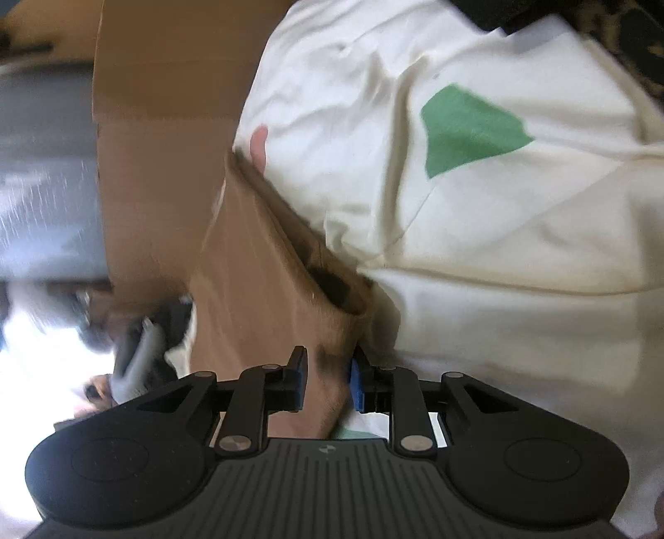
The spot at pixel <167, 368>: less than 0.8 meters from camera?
Yes
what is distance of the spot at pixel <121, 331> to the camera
0.801 meters
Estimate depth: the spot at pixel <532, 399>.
0.092 meters
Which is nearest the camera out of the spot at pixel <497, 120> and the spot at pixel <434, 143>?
The spot at pixel <497, 120>
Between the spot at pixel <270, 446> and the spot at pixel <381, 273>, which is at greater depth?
The spot at pixel <381, 273>
